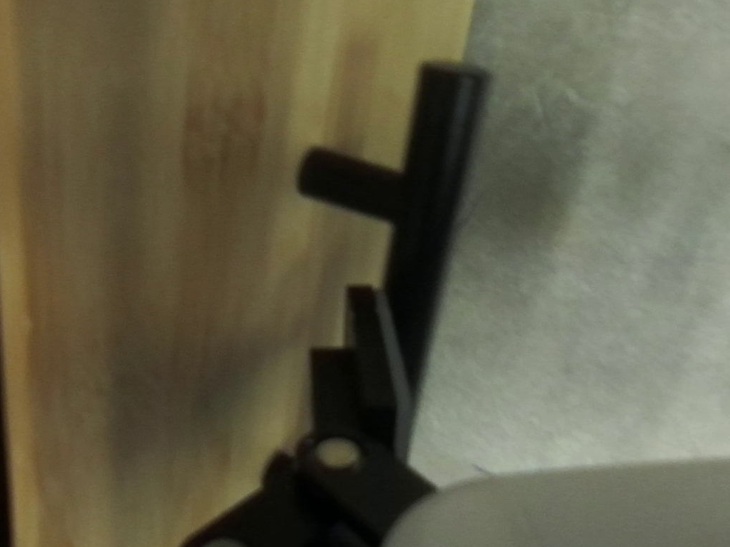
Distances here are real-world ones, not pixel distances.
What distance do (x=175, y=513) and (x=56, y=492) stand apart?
1.47 inches

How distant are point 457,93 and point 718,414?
13.8 centimetres

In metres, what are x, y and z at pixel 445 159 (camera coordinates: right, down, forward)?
(0.014, -0.019, 0.135)

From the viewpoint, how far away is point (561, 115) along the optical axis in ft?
0.699

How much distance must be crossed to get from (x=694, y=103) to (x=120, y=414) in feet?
0.514

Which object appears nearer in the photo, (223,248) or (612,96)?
(223,248)

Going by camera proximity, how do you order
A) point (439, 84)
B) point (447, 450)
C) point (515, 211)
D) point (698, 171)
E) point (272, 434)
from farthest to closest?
point (447, 450), point (515, 211), point (698, 171), point (272, 434), point (439, 84)

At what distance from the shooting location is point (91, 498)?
12.2cm

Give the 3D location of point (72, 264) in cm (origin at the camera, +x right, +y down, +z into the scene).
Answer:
(-4.0, -0.1, 10.3)

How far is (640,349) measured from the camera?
0.729ft

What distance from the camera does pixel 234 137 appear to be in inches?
4.98

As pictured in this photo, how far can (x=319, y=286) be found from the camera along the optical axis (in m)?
0.171

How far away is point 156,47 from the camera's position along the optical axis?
0.105 metres

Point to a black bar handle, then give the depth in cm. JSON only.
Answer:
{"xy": [439, 155], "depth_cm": 13.4}

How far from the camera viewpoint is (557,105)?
213 mm

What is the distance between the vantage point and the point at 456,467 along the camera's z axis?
261 millimetres

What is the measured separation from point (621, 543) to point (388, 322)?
0.065 metres

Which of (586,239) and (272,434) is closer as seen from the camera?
(272,434)
